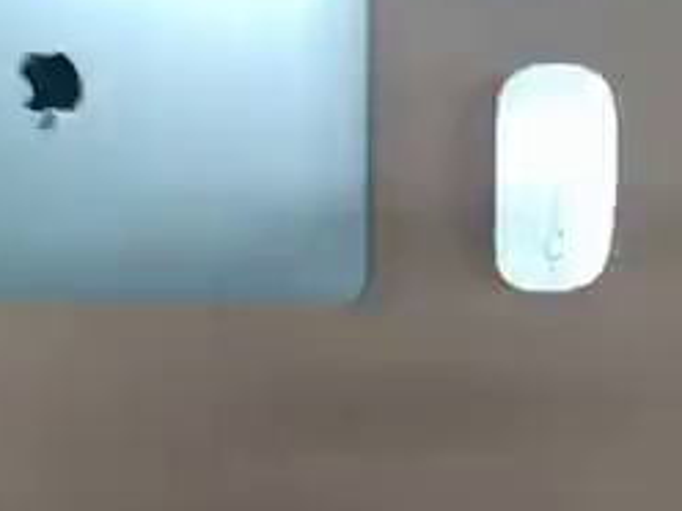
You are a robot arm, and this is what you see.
How far off is the white mouse from whoever took this picture? In inches, please.
about 20.3 inches
Length of the white mouse (longest side)? In inches, please.
about 4.4 inches
Jaw opening for the white mouse? In inches, please.
about 2.4 inches
